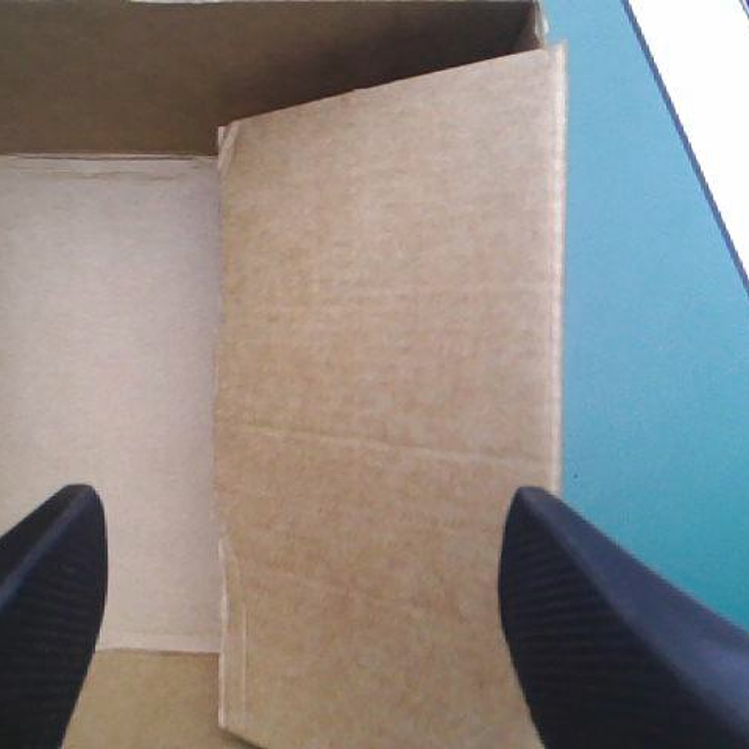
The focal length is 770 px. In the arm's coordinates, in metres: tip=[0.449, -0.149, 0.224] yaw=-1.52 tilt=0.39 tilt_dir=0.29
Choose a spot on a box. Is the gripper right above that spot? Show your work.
Box: at (22, 295)
Spot straight below the gripper: (336, 437)
Offset right in the picture: about -0.117 m
Offset up in the picture: about 0.050 m
Picture right, in the arm's axes = (cos(yaw), sin(yaw)) = (cos(-1.52), sin(-1.52)) = (0.051, -0.999)
Picture up, in the arm's axes = (-sin(yaw), cos(yaw)) = (0.999, 0.051)
Move = offset right * picture right + offset up * picture up = -0.117 * (0.051, -0.999) + 0.050 * (0.999, 0.051) = (0.044, 0.119) m
Goal = tip + move = (0.449, -0.149) + (0.044, 0.119) = (0.493, -0.030) m
Distance to move = sqrt(0.044^2 + 0.119^2) = 0.127 m
Lined up (within 0.02 m)? 0.127 >= 0.02, so no
